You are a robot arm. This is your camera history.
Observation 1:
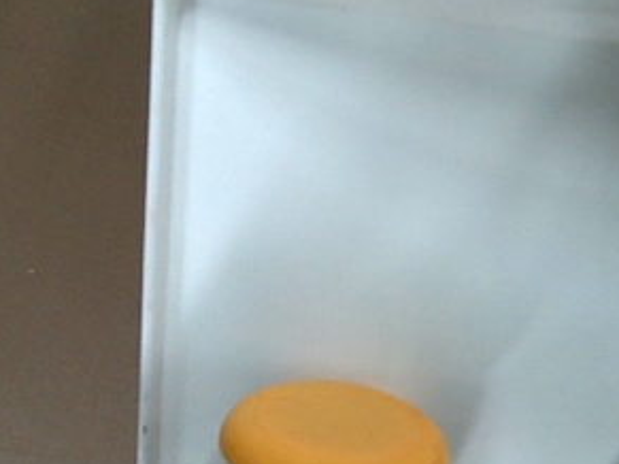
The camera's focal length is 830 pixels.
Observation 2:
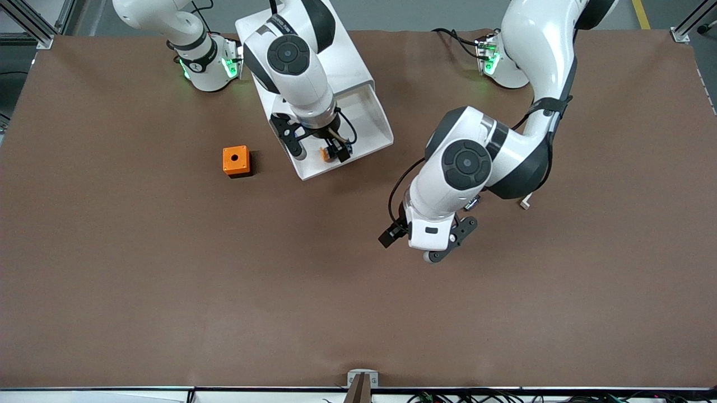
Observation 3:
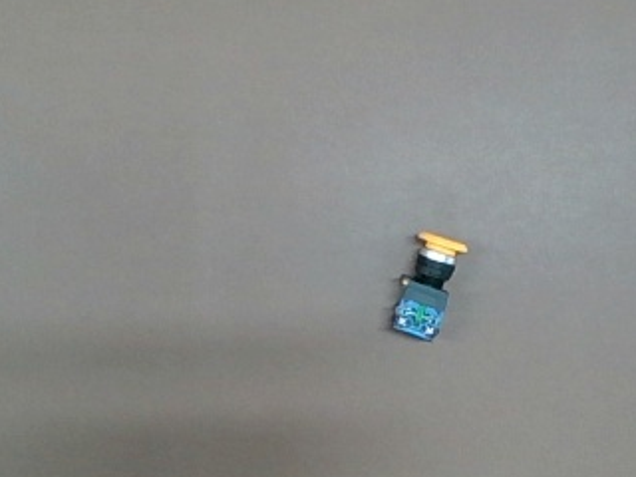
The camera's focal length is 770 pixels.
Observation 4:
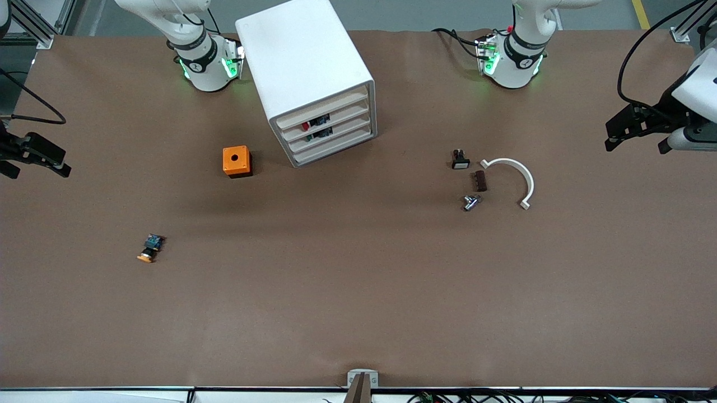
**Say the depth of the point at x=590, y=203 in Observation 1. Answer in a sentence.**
That's 13.9 cm.

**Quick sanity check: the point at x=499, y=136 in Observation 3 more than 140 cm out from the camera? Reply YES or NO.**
NO

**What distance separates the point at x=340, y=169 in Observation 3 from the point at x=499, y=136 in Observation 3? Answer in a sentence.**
I'd say 12.5 cm.

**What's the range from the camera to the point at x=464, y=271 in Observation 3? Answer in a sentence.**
I'd estimate 59.1 cm.

